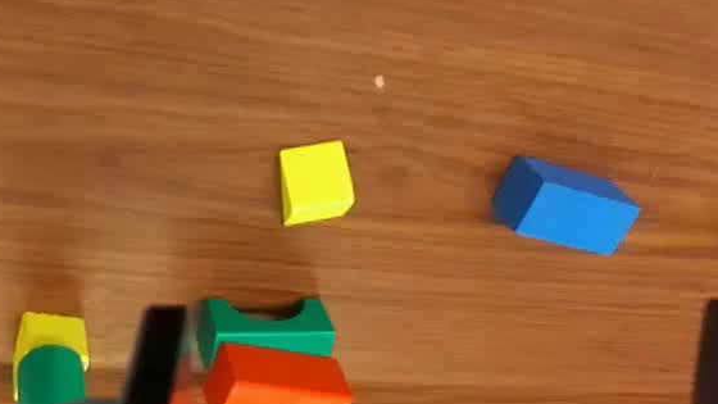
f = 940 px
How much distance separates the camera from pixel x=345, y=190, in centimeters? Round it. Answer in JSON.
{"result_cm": 43}
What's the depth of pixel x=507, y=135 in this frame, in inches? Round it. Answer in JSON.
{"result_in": 18}
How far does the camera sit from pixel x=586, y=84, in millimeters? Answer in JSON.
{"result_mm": 456}
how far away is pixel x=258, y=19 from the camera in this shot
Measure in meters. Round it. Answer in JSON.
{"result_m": 0.39}
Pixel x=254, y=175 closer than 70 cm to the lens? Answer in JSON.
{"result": true}
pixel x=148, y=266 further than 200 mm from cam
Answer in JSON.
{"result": true}
